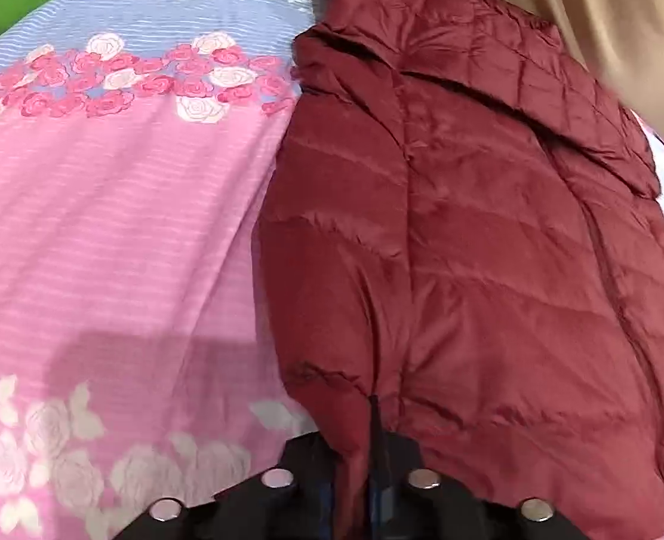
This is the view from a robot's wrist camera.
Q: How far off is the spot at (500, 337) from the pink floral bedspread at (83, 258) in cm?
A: 18.2 centimeters
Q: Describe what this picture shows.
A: A black gripper is at a dark red puffer garment lying on a pink and blue fabric with a rose pattern.
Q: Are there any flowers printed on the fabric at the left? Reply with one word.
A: Yes
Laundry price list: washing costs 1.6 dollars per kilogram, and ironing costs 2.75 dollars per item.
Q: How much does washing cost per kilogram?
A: 1.6 dollars per kilogram
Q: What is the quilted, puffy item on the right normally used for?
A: It is normally worn to keep a person warm.
